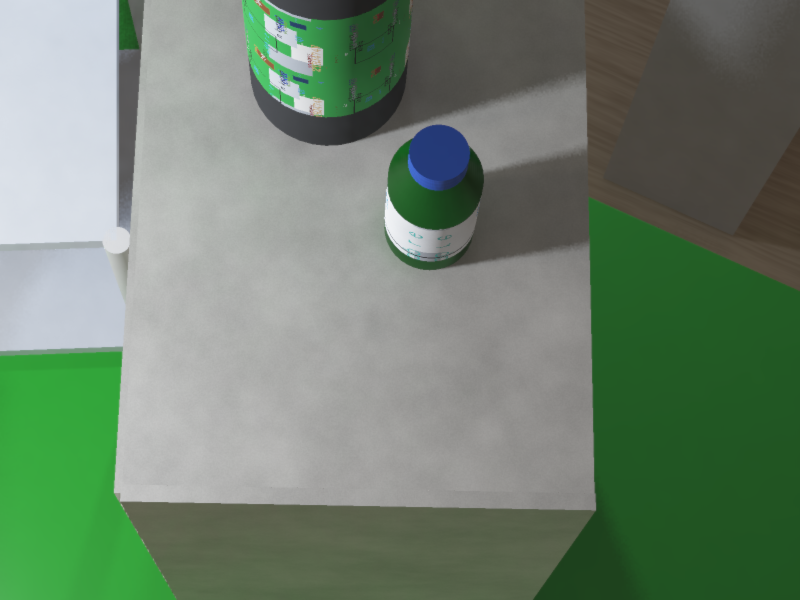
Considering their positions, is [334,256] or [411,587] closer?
[334,256]

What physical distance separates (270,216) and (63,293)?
613 mm

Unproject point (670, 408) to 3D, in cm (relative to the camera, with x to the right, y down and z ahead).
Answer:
(23.4, 9.4, 156.5)

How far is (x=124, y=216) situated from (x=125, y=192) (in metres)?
0.023

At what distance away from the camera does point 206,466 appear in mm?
948

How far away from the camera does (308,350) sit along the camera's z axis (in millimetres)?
969

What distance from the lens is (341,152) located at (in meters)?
1.005

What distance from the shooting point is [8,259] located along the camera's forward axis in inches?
61.84

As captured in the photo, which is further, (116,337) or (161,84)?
(116,337)

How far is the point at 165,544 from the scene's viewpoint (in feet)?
3.486

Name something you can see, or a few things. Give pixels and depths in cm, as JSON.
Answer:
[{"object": "bottle", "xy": [433, 198], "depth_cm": 90.2}]

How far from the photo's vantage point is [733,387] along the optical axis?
61.90 inches

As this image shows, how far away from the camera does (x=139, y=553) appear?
1.511 metres

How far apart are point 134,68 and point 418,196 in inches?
30.81

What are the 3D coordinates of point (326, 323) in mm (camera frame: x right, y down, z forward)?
(-40, 13, 974)

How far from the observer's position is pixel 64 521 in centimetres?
151.8

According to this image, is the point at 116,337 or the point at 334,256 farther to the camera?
the point at 116,337

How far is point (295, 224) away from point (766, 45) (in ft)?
3.952
